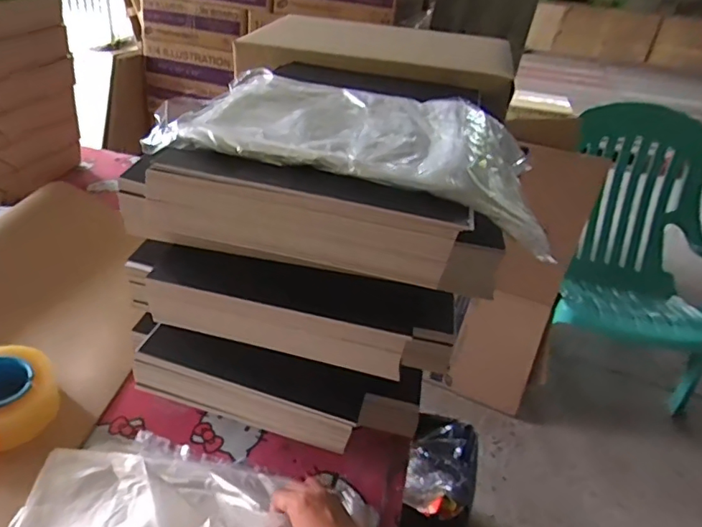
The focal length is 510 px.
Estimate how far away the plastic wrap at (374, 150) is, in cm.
50.8
